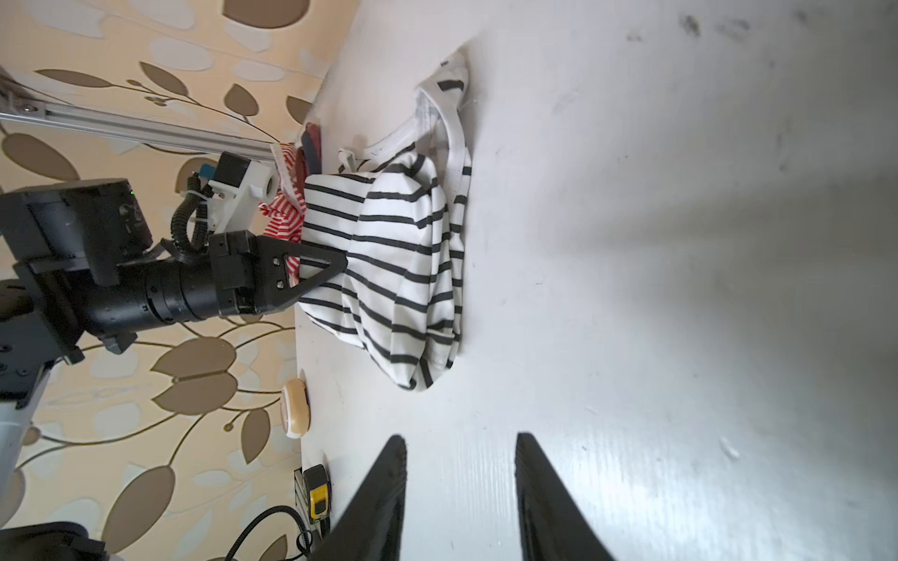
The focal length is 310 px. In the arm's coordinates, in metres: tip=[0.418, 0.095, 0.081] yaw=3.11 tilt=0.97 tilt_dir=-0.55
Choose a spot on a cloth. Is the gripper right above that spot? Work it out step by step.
Cloth: pixel (385, 213)
Where the gripper would land: (586, 393)
Gap right in the image ~ -0.165 m
Gap up in the image ~ 0.092 m
Image right, in the arm's axes = (cos(yaw), sin(yaw)) = (cos(3.11), sin(3.11)) = (-1.000, 0.032)
Image up, in the arm's axes = (-sin(yaw), cos(yaw)) = (-0.032, -1.000)
Move = gap right * image right + gap up * image up = -0.165 * (-1.000, 0.032) + 0.092 * (-0.032, -1.000) = (0.162, -0.097) m
Goal = tip + move = (0.418, 0.095) + (0.162, -0.097) = (0.580, -0.002) m
Distance to move = sqrt(0.162**2 + (-0.097)**2) = 0.189 m
Lined up (within 0.02 m)? 0.189 >= 0.02, so no
